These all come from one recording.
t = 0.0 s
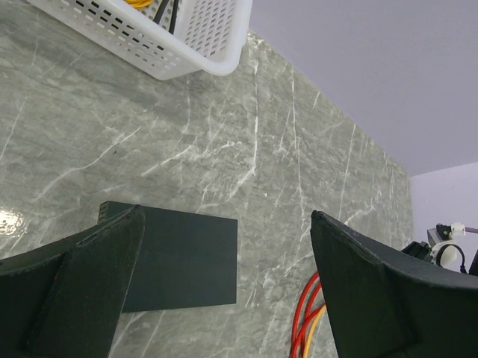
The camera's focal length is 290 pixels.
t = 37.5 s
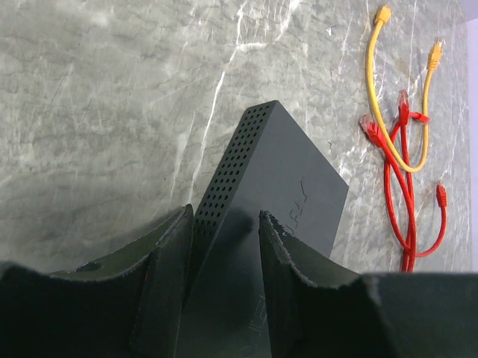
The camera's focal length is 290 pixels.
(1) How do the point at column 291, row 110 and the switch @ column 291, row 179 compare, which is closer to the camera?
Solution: The switch @ column 291, row 179.
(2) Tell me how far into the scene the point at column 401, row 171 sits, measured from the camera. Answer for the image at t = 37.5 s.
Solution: 36.4 cm.
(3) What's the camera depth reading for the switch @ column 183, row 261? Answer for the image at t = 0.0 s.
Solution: 30.8 cm.
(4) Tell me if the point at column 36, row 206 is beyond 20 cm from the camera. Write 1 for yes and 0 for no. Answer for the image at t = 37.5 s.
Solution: 0
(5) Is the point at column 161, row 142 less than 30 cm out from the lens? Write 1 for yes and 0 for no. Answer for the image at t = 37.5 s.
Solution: 1
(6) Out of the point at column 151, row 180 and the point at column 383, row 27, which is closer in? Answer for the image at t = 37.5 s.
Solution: The point at column 151, row 180.
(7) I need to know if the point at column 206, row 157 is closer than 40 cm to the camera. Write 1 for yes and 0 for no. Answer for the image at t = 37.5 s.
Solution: 1
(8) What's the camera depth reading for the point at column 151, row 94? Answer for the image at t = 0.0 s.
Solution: 35.6 cm.
